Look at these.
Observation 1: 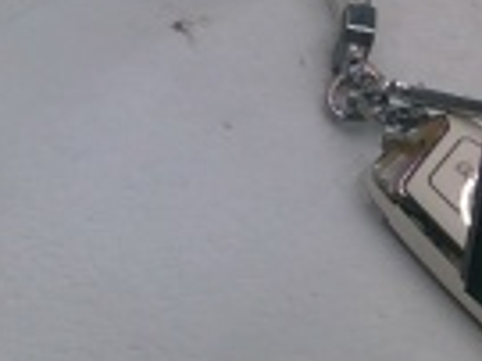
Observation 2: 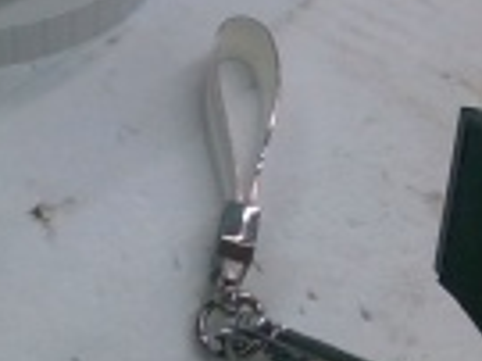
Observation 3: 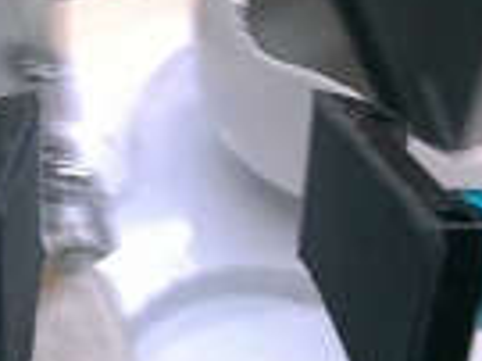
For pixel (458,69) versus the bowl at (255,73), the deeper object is pixel (458,69).
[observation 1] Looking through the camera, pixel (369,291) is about 188 millimeters away.
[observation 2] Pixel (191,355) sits 187 millimeters from the camera.
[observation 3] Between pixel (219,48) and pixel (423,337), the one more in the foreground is pixel (423,337).
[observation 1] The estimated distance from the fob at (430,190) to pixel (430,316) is 29 millimeters.
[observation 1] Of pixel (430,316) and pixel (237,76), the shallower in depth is pixel (430,316).
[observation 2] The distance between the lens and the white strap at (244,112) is 242 millimeters.
